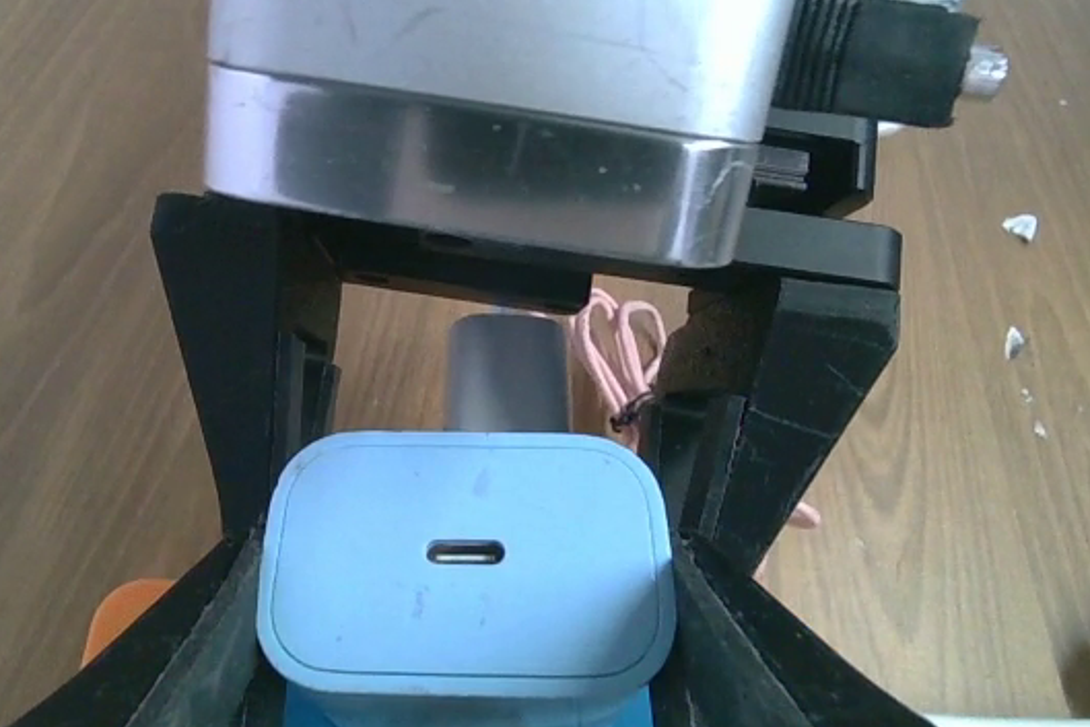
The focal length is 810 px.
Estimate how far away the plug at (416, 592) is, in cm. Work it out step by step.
Physical size ≈ 4.2 cm
Edge pixels: (258, 592), (674, 592)
Size in the image = 674 - 258 = 416 px
Depth = focal length · physical size / size in the image = 810 · 4.2 / 416 = 8.2 cm
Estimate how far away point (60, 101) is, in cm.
31.0
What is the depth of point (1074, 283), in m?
0.309
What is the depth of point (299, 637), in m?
0.079
